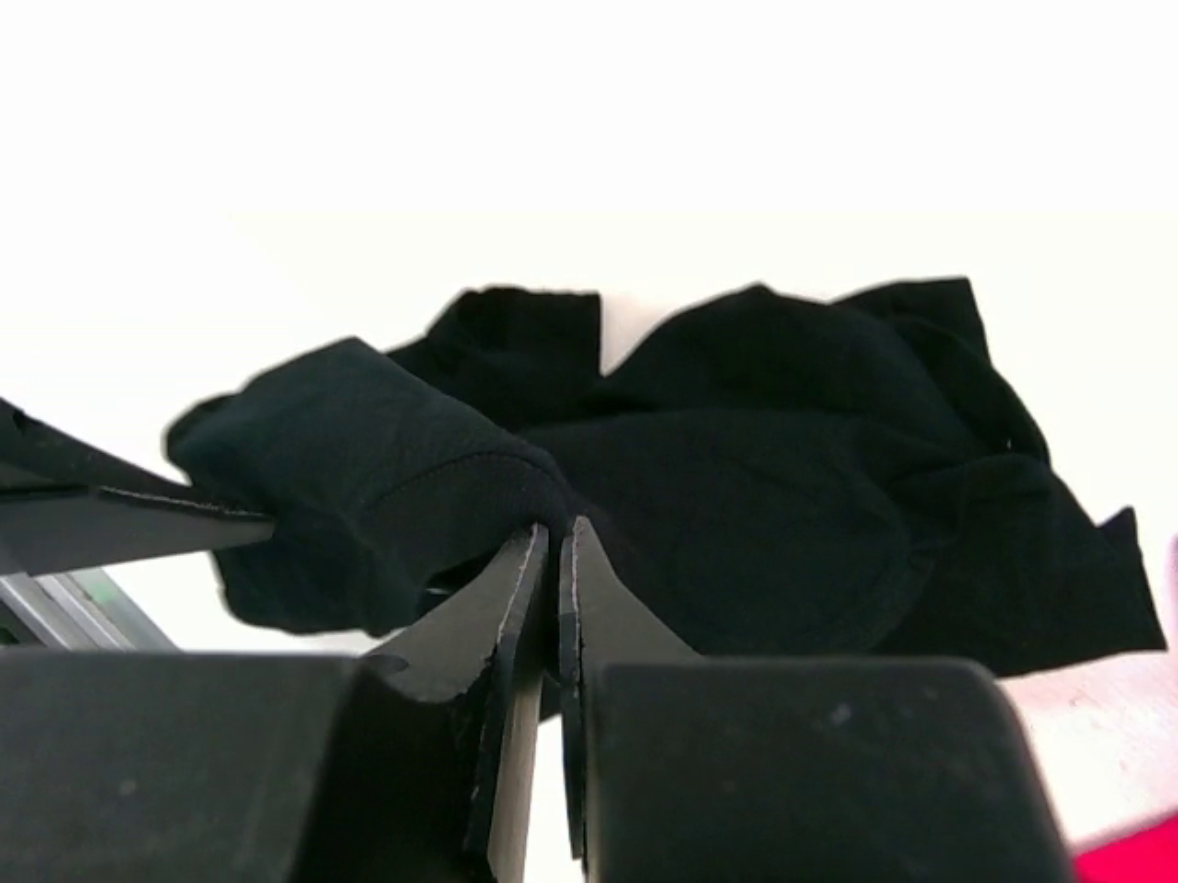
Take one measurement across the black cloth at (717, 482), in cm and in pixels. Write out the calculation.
Real size: about 29.2 cm
Edge pixels: (220, 494), (1054, 474)
Size in pixels = sqrt((1054 - 220)^2 + (494 - 474)^2) = 834 px
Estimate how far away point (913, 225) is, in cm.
33.5
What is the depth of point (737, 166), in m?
0.352
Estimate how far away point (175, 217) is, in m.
0.416
